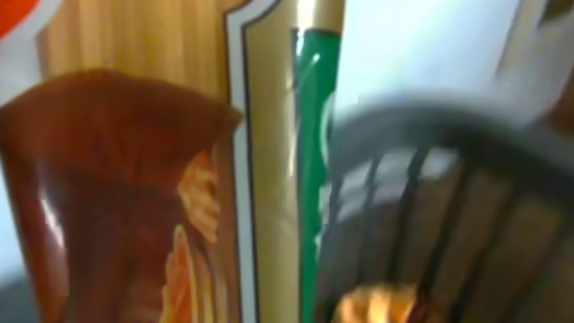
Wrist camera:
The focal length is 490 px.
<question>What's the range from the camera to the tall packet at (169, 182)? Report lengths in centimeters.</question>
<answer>5.6 centimeters.</answer>
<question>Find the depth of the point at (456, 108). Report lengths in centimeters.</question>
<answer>37.0 centimeters.</answer>
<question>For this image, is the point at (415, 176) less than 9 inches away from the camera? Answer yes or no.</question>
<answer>No.</answer>
